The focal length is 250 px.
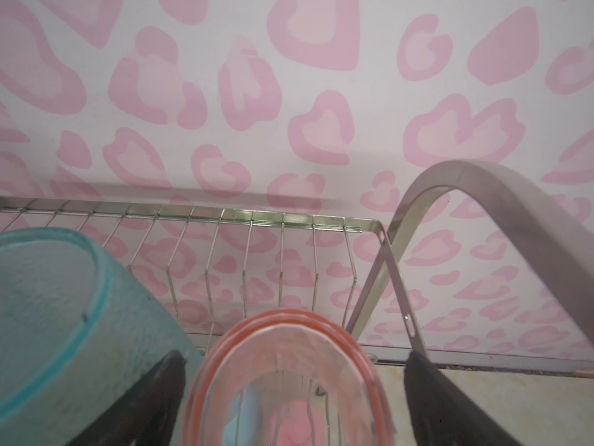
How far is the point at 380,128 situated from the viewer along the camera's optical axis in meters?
0.22

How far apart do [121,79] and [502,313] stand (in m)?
0.56

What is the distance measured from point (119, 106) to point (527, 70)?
1.067ft

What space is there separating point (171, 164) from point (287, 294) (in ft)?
0.76

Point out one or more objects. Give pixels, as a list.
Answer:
- teal cup [21,327]
- clear peach cup [283,385]

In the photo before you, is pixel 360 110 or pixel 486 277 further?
pixel 486 277

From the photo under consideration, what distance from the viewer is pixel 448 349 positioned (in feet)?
1.57

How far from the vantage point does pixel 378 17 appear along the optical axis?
0.565ft

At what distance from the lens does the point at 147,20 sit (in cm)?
17.2

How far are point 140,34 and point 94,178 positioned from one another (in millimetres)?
149

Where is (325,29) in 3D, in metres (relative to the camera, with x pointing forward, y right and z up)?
(0.176, 0.020, 0.127)

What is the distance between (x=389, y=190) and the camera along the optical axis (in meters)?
0.26

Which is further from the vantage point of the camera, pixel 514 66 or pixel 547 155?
pixel 547 155

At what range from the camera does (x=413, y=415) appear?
0.09 meters

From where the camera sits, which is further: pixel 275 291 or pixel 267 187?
pixel 275 291

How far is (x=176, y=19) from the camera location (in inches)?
6.78

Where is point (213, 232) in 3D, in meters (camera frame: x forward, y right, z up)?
(0.300, -0.102, -0.011)

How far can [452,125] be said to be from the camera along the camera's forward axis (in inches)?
8.59
